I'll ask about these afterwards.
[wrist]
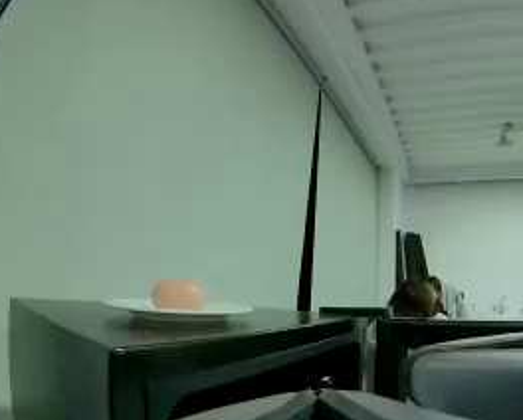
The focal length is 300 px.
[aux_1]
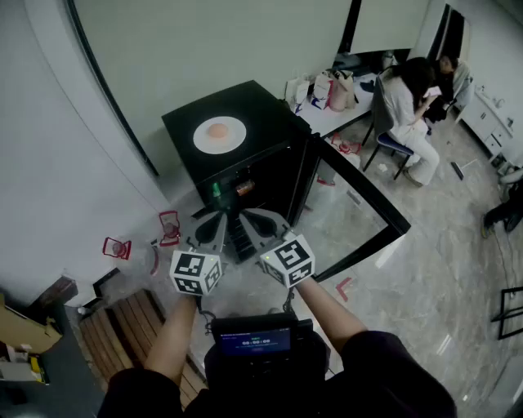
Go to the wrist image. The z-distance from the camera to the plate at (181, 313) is 0.3 m.
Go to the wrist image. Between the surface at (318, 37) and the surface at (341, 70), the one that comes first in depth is the surface at (318, 37).
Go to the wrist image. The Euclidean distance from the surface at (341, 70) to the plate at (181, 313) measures 2.2 m.
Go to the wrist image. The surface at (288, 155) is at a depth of 1.7 m.
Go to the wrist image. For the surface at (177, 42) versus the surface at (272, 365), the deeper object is the surface at (177, 42).
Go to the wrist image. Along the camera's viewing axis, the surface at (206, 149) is 1.2 m out.
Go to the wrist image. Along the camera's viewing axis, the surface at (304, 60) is 1.9 m out.
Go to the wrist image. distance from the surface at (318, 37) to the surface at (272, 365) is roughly 2.0 m
